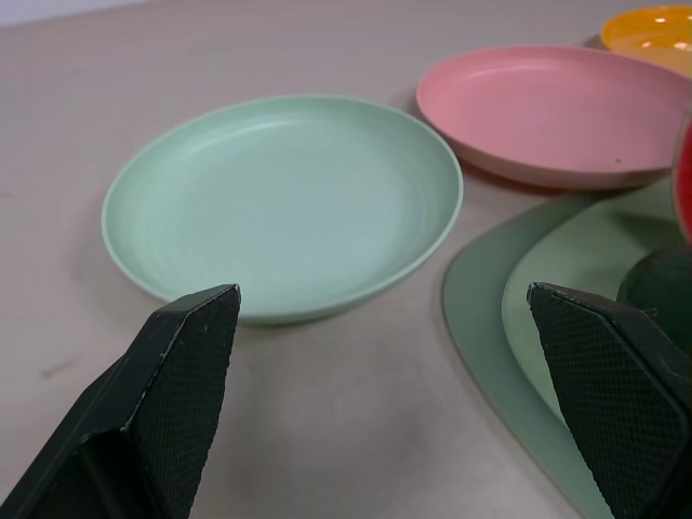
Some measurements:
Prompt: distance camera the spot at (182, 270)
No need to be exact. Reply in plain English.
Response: Around 8 inches.

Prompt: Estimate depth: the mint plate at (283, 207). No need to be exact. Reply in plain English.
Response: I'd say 10 inches.

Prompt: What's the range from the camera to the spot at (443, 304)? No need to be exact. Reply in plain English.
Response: About 8 inches.

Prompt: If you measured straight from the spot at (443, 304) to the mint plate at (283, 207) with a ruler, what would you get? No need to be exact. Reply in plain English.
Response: Just about 4 inches.

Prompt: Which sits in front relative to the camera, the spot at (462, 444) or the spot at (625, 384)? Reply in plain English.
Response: Going with the spot at (625, 384).

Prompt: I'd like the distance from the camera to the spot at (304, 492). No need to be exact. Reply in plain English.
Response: About 6 inches from the camera.

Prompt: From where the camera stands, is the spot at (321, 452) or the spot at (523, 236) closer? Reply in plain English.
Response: Should be the spot at (321, 452).

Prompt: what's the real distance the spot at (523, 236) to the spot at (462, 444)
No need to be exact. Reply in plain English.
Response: About 5 inches, straight-line.

